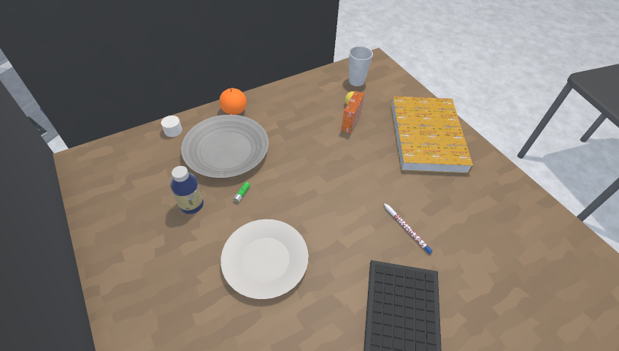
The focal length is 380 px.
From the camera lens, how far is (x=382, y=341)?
0.651 meters

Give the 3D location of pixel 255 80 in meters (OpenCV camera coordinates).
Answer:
(-0.199, -0.350, 1.409)

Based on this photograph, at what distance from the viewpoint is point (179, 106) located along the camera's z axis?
131.7 cm

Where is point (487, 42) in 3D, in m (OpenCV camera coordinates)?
(1.139, -0.849, 2.440)

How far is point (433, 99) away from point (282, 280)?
639 millimetres

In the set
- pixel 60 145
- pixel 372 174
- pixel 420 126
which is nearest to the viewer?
pixel 372 174

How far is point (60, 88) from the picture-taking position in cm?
107.1

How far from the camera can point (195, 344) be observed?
0.654 metres

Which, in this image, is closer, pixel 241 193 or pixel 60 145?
pixel 241 193

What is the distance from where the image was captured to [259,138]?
94.1cm

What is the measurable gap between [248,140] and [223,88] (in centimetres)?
48.8

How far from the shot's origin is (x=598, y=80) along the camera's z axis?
57.53 inches

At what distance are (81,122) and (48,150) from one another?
12.63 inches

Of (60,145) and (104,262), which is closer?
(104,262)

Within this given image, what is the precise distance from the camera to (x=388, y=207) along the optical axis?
83.2 cm

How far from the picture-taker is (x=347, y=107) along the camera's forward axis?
943mm

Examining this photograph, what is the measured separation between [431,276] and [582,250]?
34.3cm
